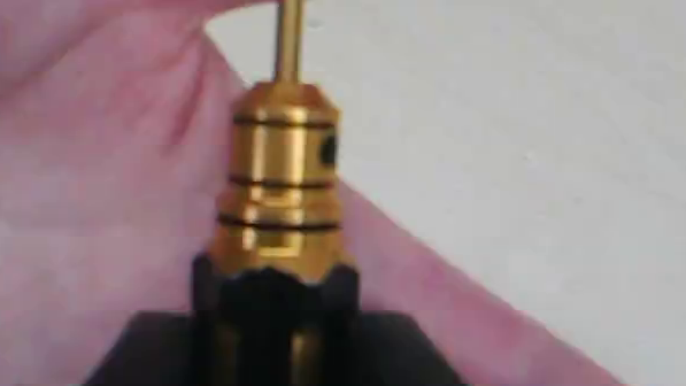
Which is the far one, point x=97, y=102 or point x=322, y=2? Point x=322, y=2.
What's the z-distance of point x=14, y=187 from the camera? 12.2 cm.
I want the one farther from the camera, point x=215, y=276 or point x=632, y=336. Point x=632, y=336.
How far from the camera would you say point x=52, y=210 is? 12.3 cm.
Point x=285, y=244 closer than 5 cm to the lens? True or false? False.
